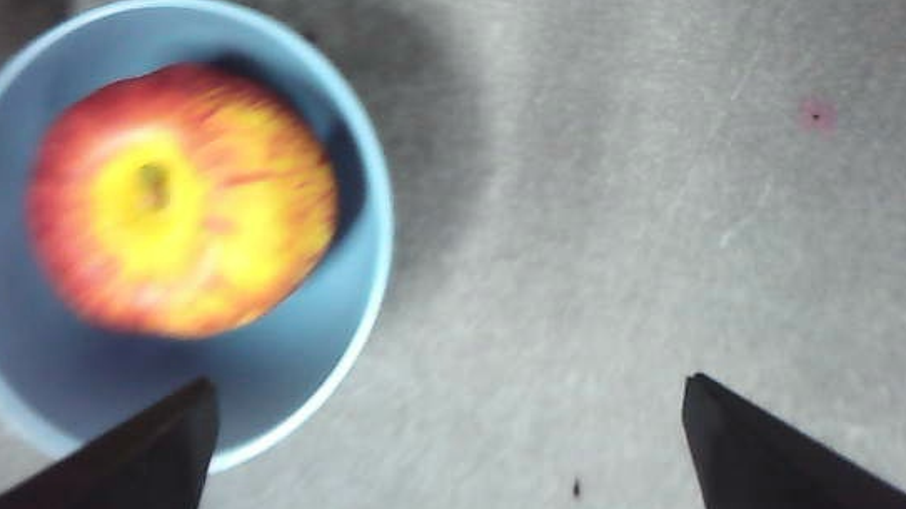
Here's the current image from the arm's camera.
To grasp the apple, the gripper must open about 0.075m.
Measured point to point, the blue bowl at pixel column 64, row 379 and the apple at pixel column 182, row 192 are 0.068m apart.
